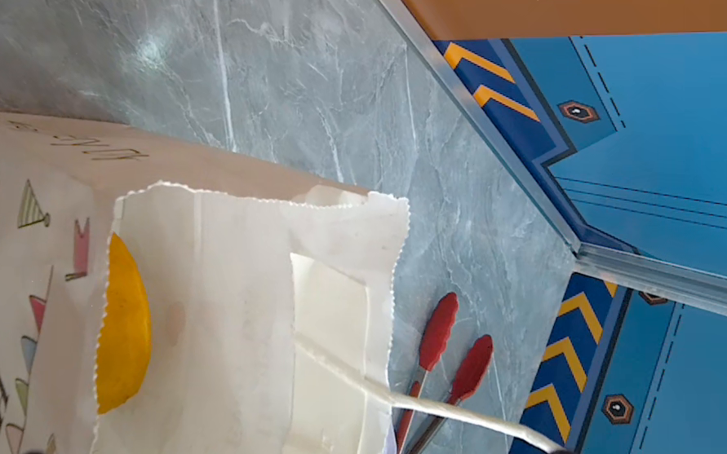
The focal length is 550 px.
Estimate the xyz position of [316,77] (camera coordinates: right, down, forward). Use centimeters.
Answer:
(-4.7, -13.5, 51.2)

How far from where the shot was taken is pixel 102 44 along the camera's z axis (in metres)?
0.364

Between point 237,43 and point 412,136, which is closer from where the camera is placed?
point 237,43

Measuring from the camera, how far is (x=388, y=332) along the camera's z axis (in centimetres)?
21.9

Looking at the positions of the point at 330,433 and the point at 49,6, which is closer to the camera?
the point at 330,433

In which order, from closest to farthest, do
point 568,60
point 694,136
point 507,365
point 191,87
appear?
point 191,87, point 568,60, point 694,136, point 507,365

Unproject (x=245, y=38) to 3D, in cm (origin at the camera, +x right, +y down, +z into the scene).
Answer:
(-10.3, -15.1, 44.7)

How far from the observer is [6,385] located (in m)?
0.185

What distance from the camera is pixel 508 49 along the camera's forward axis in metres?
0.609

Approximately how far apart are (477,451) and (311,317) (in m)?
0.712

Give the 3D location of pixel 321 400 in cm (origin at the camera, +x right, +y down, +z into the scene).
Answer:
(-2.0, 7.0, 24.8)

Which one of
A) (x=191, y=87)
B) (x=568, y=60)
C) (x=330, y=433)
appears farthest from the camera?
(x=568, y=60)

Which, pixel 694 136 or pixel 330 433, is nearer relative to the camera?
pixel 330 433

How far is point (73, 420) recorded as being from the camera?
5.59 inches

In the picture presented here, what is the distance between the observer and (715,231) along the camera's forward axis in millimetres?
798

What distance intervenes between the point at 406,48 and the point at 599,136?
272 mm

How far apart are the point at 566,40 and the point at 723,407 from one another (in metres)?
0.629

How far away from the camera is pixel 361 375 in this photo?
0.227m

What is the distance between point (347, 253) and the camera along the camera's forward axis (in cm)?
22.3

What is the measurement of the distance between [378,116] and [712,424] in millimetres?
695

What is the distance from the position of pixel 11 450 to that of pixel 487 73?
612 millimetres

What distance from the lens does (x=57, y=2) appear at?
1.106ft

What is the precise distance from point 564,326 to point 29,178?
100.4 cm
